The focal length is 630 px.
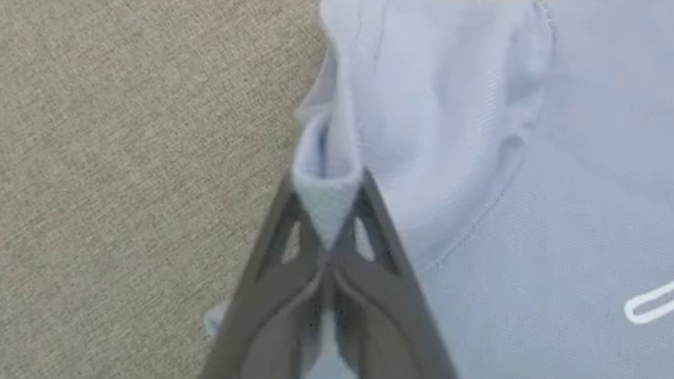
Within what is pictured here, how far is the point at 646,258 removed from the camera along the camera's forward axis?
0.169 meters

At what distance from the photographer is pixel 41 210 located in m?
0.186

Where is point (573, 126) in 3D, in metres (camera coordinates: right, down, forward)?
(0.068, -0.019, 0.182)

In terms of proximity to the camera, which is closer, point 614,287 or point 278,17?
point 614,287

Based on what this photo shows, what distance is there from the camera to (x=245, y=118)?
0.623 feet

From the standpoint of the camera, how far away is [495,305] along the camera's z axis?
0.551 ft

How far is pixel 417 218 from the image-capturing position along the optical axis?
0.166 meters

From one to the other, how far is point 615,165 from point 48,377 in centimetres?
16.7

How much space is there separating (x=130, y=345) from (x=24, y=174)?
0.216 ft

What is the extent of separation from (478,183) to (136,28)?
0.124m

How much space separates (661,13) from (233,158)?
13.8 cm

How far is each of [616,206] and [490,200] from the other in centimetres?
3.4

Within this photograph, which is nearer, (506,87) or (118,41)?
(506,87)

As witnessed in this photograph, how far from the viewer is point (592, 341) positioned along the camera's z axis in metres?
0.164

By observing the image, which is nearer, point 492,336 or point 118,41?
point 492,336

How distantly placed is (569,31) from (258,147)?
102 millimetres

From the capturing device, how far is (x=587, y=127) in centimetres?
18.1

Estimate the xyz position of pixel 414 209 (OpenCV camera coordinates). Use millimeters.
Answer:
(20, 5, 167)

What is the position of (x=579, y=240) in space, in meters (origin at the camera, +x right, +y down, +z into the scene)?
(0.065, 0.013, 0.171)

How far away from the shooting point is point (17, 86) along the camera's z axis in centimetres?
20.3

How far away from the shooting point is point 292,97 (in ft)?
0.626
